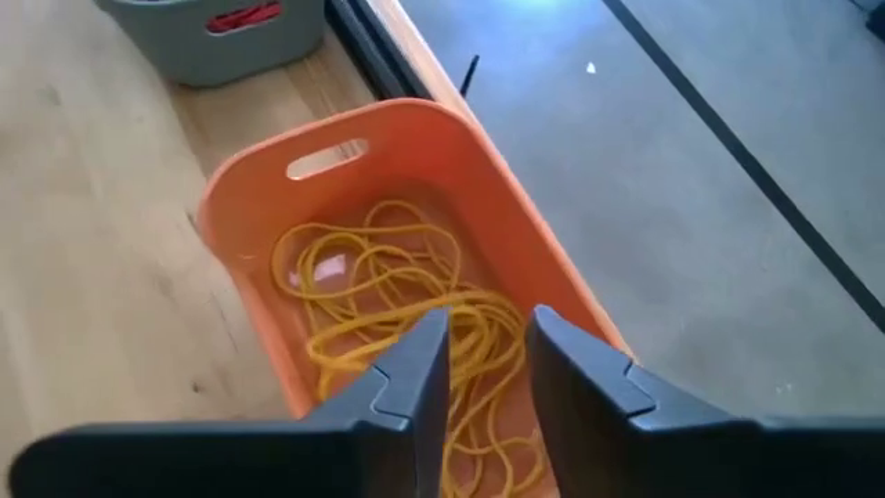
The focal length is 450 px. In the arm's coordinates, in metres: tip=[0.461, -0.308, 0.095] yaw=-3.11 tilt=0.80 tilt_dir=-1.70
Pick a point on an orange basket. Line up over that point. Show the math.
Orange basket: at (403, 139)
Spot straight below the gripper: (440, 382)
Gap right in the picture ~ -0.023 m
Gap up in the picture ~ 0.090 m
Picture right, in the arm's axes = (cos(yaw), sin(yaw)) = (cos(-3.11), sin(-3.11)) = (-1.000, -0.032)
Picture up, in the arm's axes = (-sin(yaw), cos(yaw)) = (0.032, -1.000)
Move = gap right * picture right + gap up * picture up = -0.023 * (-1.000, -0.032) + 0.090 * (0.032, -1.000) = (0.026, -0.089) m
New position = tip + move = (0.461, -0.308) + (0.026, -0.089) = (0.487, -0.397) m
Length of the move = sqrt(0.026**2 + (-0.089)**2) = 0.093 m
Lined up to begin with (within 0.02 m)? 0.093 >= 0.02, so no
